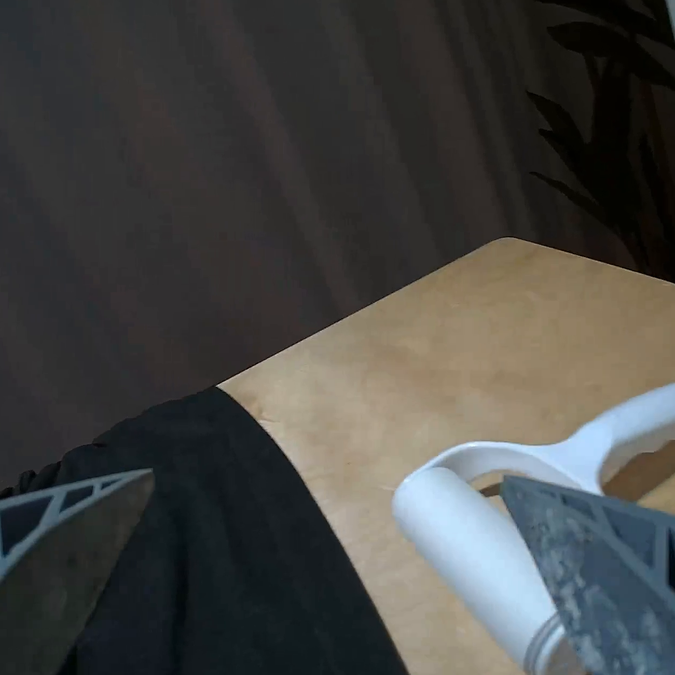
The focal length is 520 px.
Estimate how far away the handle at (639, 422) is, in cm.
24.2
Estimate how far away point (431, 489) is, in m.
0.25
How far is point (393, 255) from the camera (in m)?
1.21
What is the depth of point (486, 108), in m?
1.13
